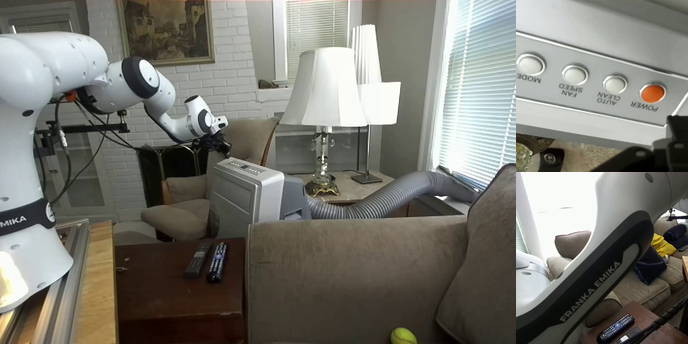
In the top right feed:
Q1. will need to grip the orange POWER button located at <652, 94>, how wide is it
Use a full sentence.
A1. The real width of the orange POWER button located at <652, 94> is roughly 1.7 cm.

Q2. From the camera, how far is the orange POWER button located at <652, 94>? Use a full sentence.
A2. Looking through the camera, the orange POWER button located at <652, 94> is about 18.3 cm away.

